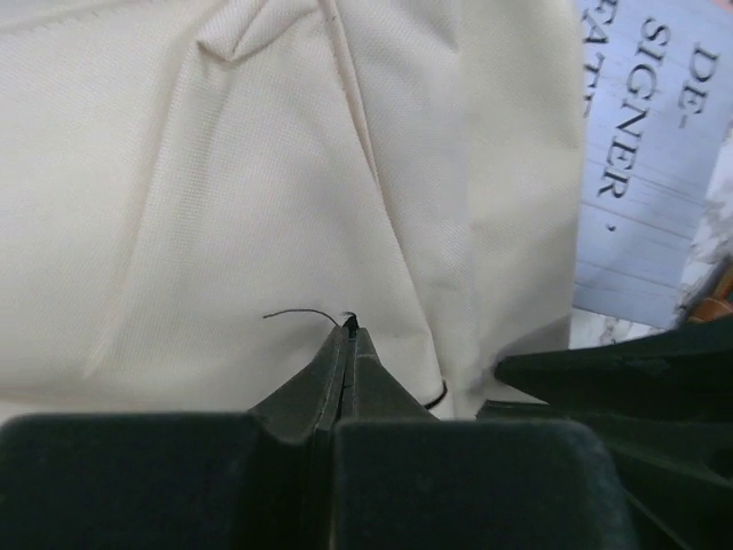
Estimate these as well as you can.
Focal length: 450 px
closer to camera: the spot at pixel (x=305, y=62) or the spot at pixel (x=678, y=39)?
spot at pixel (x=305, y=62)
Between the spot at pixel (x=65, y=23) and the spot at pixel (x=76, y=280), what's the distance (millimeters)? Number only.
68
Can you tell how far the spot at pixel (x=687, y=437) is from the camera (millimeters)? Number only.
123
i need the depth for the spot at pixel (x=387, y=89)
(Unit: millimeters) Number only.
138
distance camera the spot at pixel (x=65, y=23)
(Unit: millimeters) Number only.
115
